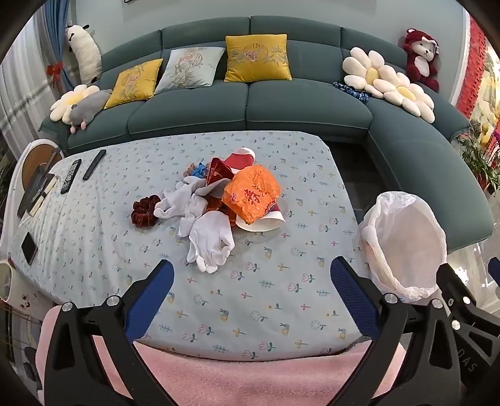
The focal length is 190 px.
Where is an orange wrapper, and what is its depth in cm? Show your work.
Location: (252, 192)
Edge pixels: (234, 176), (270, 208)
Apparent size = √((270 - 234)² + (208 - 176)²) = 48 px
Physical size ≈ 8.6 cm
Distance = focal length · physical size / apparent size = 190 · 8.6 / 48 = 34.0 cm
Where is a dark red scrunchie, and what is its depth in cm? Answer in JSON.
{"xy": [143, 217], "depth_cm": 35.7}
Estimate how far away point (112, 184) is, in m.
0.460
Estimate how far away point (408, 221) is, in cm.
38.4
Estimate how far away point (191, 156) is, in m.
0.514
